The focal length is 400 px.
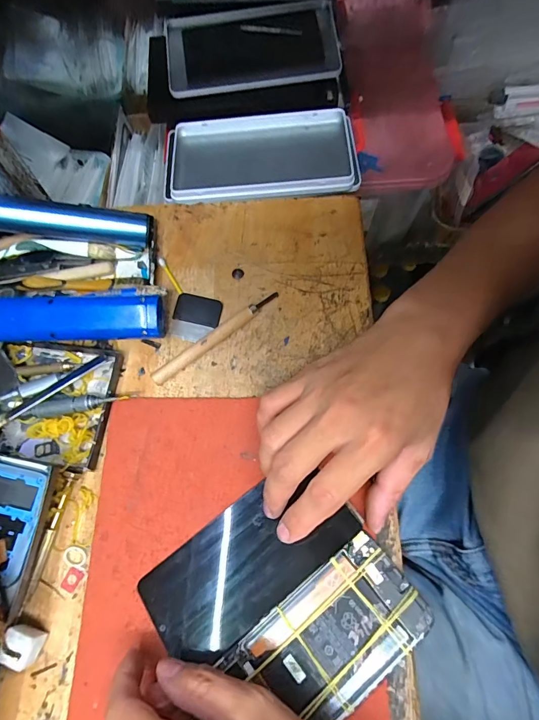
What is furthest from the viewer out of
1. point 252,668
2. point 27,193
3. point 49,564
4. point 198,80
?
point 198,80

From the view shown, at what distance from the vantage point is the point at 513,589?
1.078 ft

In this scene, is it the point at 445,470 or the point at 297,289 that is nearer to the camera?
the point at 297,289

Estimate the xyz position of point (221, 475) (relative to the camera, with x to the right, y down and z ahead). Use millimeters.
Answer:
(-36, 86, 299)

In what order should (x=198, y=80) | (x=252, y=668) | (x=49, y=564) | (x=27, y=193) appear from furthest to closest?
1. (x=198, y=80)
2. (x=27, y=193)
3. (x=49, y=564)
4. (x=252, y=668)

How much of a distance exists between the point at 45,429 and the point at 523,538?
1.236 ft

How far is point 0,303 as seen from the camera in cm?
29.8

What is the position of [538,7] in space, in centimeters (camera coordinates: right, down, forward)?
(28.1, -37.0, 43.2)

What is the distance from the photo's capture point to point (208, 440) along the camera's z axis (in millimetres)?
307

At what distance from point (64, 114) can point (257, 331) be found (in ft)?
1.595

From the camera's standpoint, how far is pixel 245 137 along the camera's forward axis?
425 mm

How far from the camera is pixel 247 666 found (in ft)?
0.827

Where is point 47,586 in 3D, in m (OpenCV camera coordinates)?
(-0.158, 0.160, 0.280)

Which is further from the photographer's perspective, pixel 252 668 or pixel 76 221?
pixel 76 221

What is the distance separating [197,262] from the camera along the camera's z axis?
0.367 meters

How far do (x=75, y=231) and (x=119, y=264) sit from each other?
44 mm

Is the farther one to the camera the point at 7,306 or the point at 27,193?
the point at 27,193

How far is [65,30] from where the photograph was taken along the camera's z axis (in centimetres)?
57.9

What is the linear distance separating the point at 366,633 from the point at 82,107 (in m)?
0.687

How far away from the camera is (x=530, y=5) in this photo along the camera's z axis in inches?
17.13

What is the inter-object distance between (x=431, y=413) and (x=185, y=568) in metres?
0.193

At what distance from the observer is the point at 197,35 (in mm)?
413

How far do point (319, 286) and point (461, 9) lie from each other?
376 millimetres
